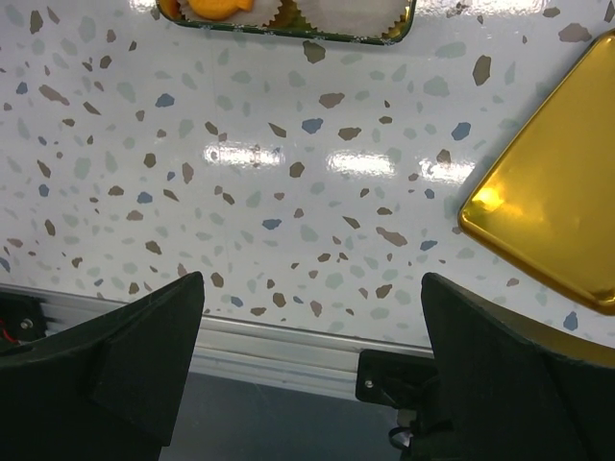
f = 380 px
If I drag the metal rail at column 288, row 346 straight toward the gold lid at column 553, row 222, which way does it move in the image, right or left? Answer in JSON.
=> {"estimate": "right"}
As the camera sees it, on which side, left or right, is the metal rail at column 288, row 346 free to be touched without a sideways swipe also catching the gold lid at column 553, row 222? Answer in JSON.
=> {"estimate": "left"}
